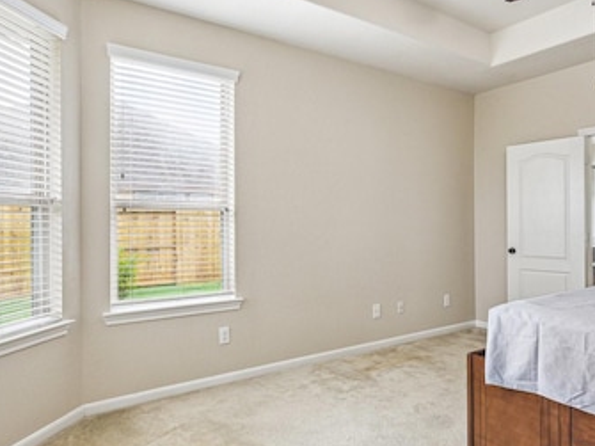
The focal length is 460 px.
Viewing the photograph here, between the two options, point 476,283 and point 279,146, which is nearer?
point 279,146

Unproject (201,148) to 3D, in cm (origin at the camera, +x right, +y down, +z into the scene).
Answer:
(-68, -54, 329)

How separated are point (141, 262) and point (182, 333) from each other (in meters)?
0.56

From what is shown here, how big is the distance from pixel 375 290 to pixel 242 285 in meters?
1.37

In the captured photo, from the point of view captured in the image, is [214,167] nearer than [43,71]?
No

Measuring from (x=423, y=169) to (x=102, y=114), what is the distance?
298cm

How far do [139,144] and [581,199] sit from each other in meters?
3.76

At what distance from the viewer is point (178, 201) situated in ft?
10.5

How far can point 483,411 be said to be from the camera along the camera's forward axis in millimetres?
2002

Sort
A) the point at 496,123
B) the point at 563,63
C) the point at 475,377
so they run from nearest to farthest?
the point at 475,377, the point at 563,63, the point at 496,123

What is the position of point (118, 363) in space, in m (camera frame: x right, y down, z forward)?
(-1.13, 0.89, 2.98)

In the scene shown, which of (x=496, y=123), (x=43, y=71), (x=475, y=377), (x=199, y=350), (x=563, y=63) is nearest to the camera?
(x=475, y=377)

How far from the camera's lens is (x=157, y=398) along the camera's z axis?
10.2ft

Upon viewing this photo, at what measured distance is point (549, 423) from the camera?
1.76 m

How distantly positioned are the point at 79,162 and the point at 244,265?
1.32 m

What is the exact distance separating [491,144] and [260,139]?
272 centimetres

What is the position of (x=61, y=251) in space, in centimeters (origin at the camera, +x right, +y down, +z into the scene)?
(-136, 16, 271)

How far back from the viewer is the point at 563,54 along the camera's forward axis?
3722 millimetres

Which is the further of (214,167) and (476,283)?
(476,283)

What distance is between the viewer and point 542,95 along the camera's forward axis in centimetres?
431

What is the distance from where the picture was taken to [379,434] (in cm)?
254

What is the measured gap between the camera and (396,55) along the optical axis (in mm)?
3834

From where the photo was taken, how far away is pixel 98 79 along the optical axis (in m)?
2.90
